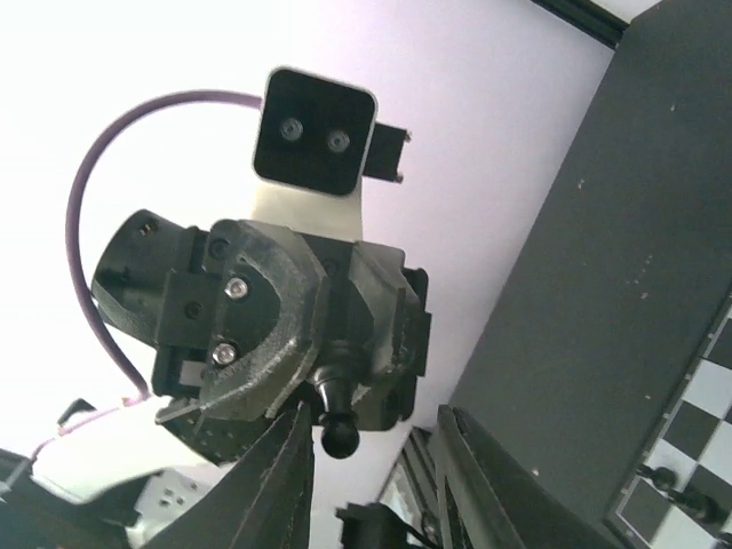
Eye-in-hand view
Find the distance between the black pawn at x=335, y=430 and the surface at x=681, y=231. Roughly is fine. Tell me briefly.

Estimated: 43cm.

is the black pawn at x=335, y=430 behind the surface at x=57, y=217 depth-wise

No.

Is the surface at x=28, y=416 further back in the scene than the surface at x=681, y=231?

Yes.

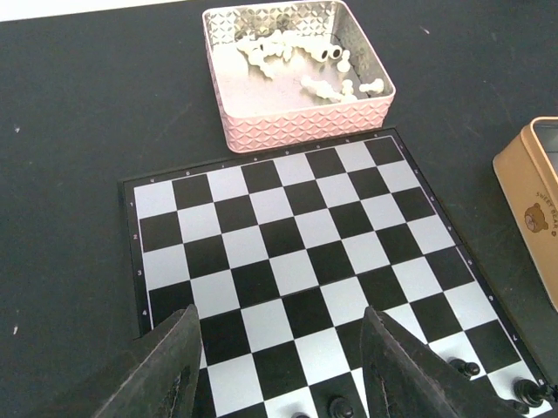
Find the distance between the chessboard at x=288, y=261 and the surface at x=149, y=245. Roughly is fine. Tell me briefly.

Estimated: 11cm.

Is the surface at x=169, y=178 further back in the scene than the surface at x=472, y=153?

No.

